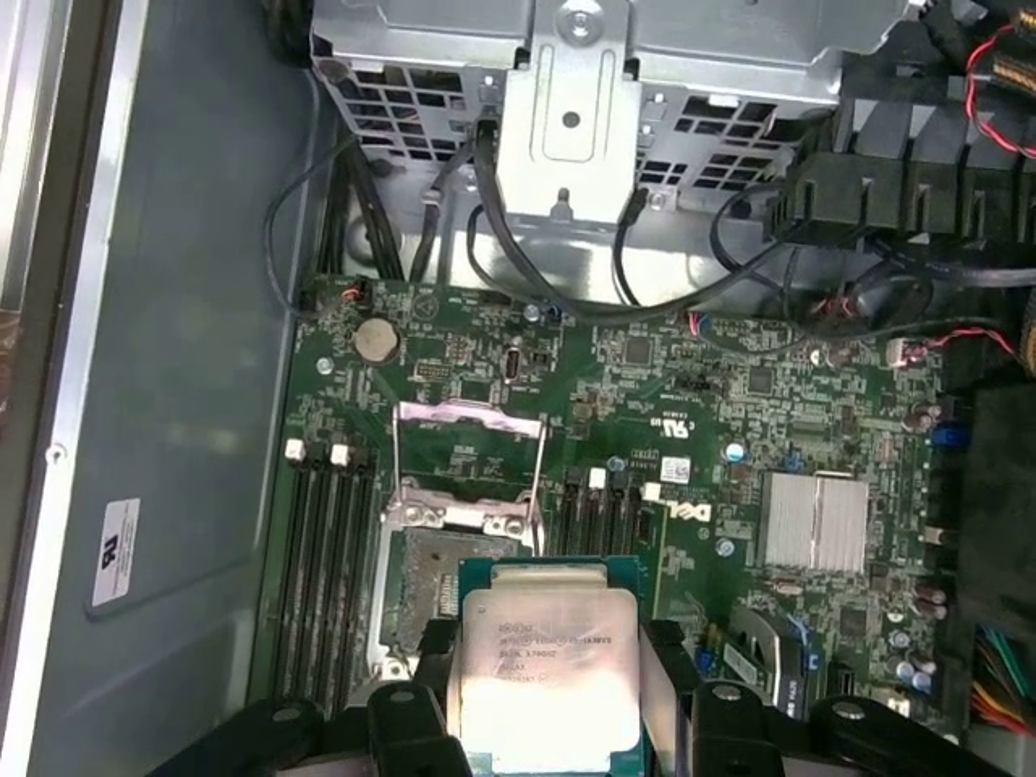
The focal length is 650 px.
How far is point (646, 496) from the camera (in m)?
0.28
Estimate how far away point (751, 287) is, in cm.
31.4
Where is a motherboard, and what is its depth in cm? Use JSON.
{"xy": [465, 424], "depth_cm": 30.1}
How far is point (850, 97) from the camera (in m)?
0.23
